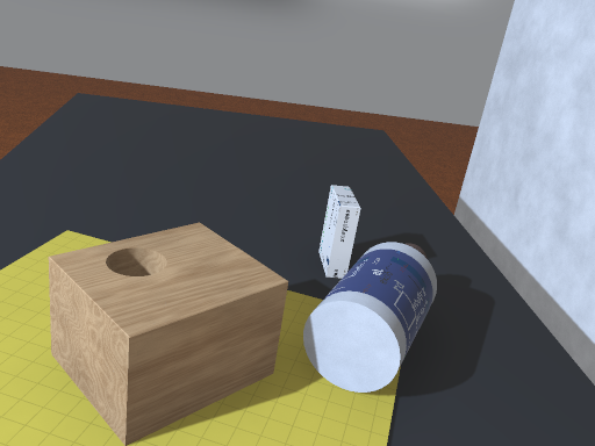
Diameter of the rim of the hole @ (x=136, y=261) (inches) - 1.4 inches
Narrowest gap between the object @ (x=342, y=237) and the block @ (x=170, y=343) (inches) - 5.3 inches
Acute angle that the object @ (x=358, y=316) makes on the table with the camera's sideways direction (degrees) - 65 degrees
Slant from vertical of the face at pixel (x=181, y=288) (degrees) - 90 degrees
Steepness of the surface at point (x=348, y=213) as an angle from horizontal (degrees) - 89 degrees
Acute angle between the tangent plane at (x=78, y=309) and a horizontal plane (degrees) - 90 degrees
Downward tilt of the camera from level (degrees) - 24 degrees
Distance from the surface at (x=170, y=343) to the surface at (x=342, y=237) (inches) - 9.4 inches
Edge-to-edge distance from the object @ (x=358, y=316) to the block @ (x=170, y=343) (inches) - 0.7 inches
